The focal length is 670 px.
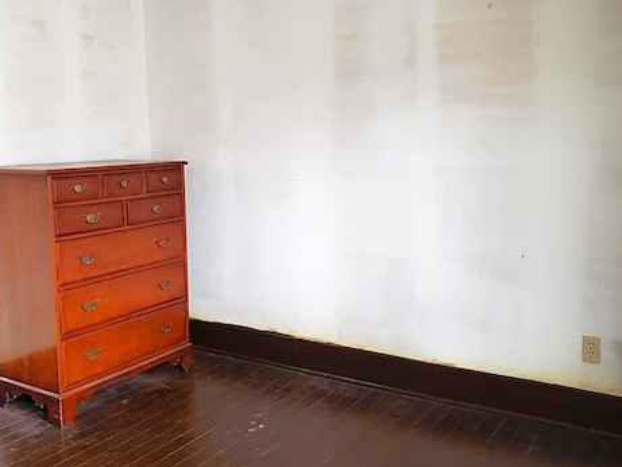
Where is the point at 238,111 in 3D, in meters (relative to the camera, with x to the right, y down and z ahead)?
(-0.39, -0.66, 3.60)

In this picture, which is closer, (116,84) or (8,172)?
(8,172)

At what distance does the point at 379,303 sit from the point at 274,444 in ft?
2.98

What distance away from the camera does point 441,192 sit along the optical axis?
10.0 feet

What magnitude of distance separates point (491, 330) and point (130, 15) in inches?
102

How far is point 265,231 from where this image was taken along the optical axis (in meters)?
3.61

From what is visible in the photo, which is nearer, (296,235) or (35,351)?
(35,351)

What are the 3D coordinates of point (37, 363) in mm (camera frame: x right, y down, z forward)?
(-1214, 576, 2960)

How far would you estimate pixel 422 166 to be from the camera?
308 cm

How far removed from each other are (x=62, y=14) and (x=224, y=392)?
6.82ft

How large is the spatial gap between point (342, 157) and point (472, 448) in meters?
1.45

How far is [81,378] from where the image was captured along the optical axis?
2969 mm

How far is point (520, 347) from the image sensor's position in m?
2.96

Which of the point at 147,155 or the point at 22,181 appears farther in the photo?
the point at 147,155

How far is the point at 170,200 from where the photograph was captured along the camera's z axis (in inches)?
134

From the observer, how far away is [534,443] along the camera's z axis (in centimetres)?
273

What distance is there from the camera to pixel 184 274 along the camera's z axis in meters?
3.51

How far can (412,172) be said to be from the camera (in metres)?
3.11

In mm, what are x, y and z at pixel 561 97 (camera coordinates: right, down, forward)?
(1014, -549, 2733)

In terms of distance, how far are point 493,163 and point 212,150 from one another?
1575mm

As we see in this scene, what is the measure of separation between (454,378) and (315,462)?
861mm
